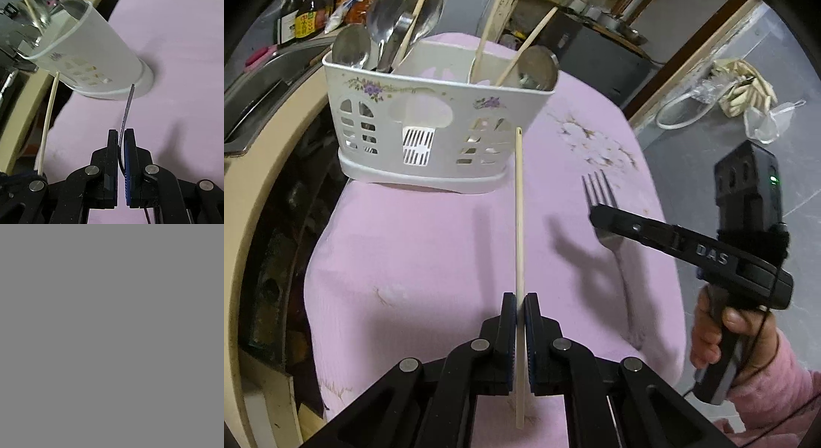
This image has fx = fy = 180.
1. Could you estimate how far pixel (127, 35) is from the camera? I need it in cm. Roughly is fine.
29
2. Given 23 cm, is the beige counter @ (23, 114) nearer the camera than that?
no
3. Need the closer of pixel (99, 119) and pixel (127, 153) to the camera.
pixel (127, 153)
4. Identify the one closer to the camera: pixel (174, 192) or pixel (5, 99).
pixel (174, 192)
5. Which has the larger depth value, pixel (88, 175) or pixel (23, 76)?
pixel (23, 76)
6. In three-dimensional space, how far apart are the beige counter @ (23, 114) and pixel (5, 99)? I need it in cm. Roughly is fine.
10
